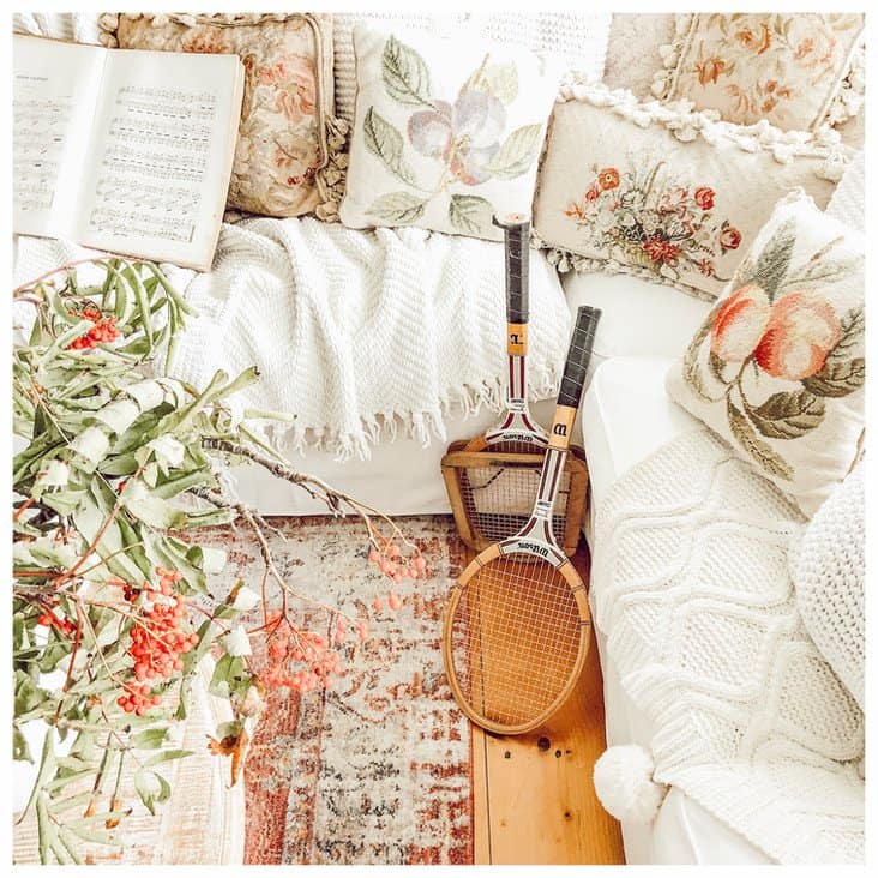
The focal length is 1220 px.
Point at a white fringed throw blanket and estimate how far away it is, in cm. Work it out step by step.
Pixel: (355, 328)
Edges: (19, 280), (561, 347)
Span in pixels = sqrt((561 - 19)**2 + (347 - 280)**2) = 546 px
Physical span ~ 90.1 cm
Depth = focal length * physical span / span in pixels = 1220 * 90.1 / 546 = 201.3 cm
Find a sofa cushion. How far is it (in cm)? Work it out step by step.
Pixel: (787, 354)
Edges: (775, 483), (801, 193)
Span in pixels = sqrt((801 - 775)**2 + (483 - 193)**2) = 291 px
Physical span ~ 39.5 cm
Depth = focal length * physical span / span in pixels = 1220 * 39.5 / 291 = 165.6 cm
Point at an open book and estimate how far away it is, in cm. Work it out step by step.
Pixel: (125, 146)
Edges: (14, 101), (226, 190)
Span in pixels = sqrt((226 - 14)**2 + (190 - 101)**2) = 230 px
Physical span ~ 39.5 cm
Depth = focal length * physical span / span in pixels = 1220 * 39.5 / 230 = 209.5 cm
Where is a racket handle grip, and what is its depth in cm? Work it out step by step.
Pixel: (516, 264)
Edges: (513, 214), (518, 323)
Span in pixels = sqrt((518 - 513)**2 + (323 - 214)**2) = 109 px
Physical span ~ 16.3 cm
Depth = focal length * physical span / span in pixels = 1220 * 16.3 / 109 = 182.4 cm
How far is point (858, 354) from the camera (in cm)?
158.6
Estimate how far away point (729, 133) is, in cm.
199.7
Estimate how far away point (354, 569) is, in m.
2.176
